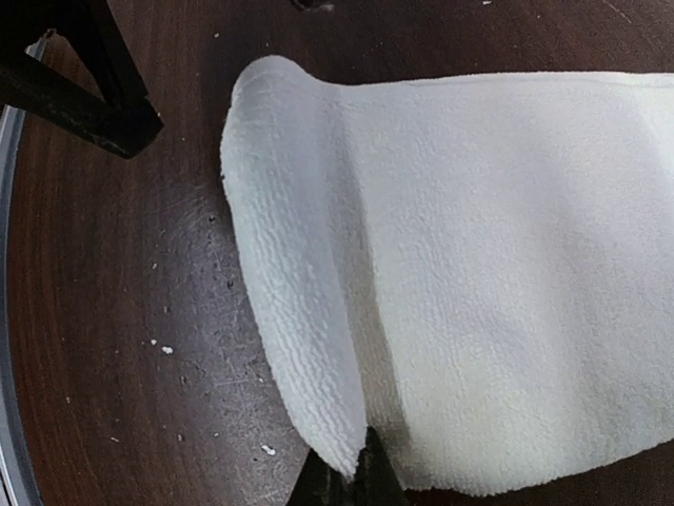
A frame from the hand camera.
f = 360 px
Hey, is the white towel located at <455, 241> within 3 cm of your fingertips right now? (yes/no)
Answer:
no
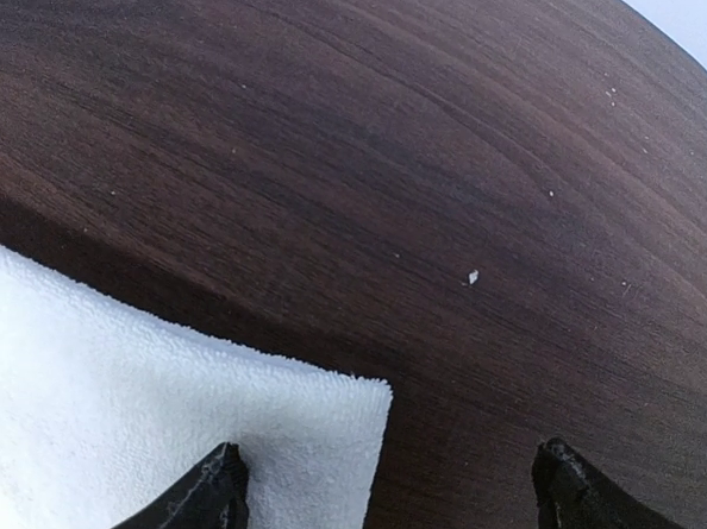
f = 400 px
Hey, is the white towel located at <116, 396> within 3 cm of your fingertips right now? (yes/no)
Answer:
no
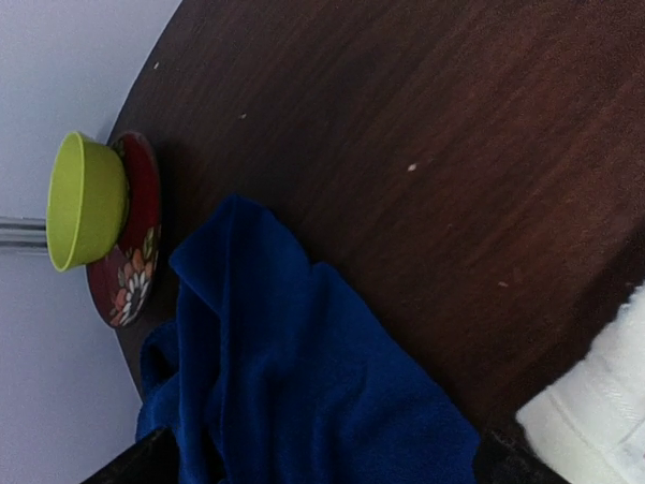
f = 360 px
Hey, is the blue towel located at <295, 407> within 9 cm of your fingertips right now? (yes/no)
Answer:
yes
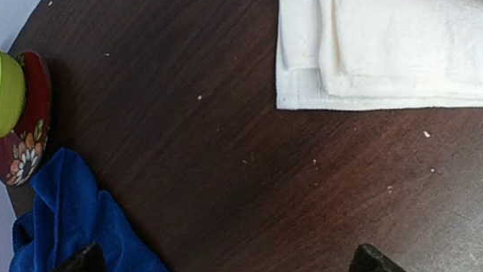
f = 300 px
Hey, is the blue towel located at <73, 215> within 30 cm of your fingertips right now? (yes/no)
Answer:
yes
